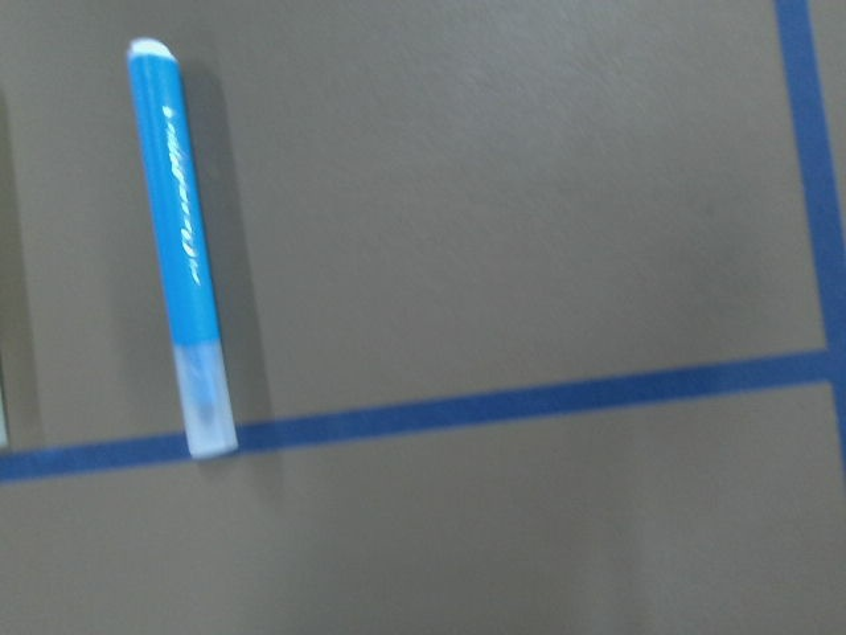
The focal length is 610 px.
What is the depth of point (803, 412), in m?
0.191
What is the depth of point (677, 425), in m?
0.194
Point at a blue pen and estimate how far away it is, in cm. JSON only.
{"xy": [153, 69], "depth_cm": 19.9}
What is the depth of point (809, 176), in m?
0.191
